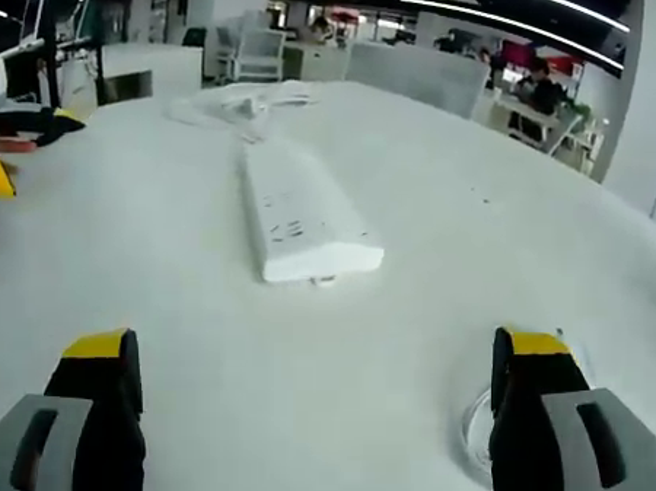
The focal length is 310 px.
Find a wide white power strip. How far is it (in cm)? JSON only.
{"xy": [311, 233], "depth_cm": 21.9}
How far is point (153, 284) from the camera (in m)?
0.191
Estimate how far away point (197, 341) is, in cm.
16.1
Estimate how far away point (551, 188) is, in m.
0.481
